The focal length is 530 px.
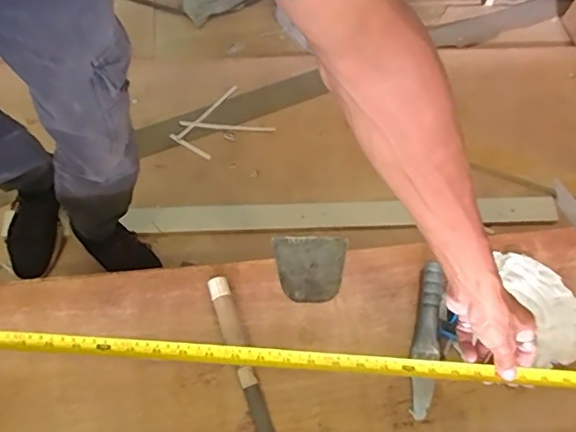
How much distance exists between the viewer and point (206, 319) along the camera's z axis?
0.709 metres

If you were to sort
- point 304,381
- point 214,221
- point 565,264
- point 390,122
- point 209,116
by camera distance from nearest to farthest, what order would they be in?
point 390,122 < point 304,381 < point 565,264 < point 214,221 < point 209,116

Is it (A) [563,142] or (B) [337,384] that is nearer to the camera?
(B) [337,384]

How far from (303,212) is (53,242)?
525 millimetres

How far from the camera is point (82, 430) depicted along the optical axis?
0.648 m

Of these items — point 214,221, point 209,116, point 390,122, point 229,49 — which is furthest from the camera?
point 229,49

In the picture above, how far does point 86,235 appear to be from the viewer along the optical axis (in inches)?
39.51

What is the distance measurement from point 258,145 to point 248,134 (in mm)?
36

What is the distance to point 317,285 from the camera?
29.07 inches

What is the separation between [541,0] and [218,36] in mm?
968

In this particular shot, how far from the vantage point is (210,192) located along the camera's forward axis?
1.208 m

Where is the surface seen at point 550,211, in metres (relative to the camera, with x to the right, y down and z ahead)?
(0.592, -0.011, 1.196)

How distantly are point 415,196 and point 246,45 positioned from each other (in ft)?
3.712

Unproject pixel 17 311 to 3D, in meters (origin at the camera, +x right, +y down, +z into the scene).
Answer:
(-0.359, 0.127, 0.702)

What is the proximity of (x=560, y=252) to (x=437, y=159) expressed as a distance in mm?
500

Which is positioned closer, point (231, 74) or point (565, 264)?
point (565, 264)

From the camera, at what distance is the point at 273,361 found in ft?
1.723

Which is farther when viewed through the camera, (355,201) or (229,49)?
(229,49)

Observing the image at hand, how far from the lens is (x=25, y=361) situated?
678 mm

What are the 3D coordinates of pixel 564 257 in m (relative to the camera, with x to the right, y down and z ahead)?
(0.408, 0.062, 0.780)

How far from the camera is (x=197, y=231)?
113.3 centimetres

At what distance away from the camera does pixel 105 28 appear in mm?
589

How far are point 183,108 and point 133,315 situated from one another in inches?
27.64
